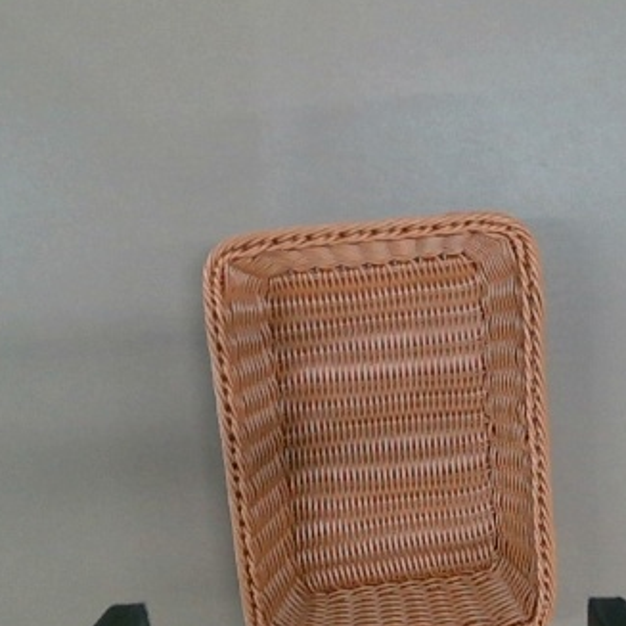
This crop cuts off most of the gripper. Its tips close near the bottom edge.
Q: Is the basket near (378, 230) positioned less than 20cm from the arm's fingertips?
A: No.
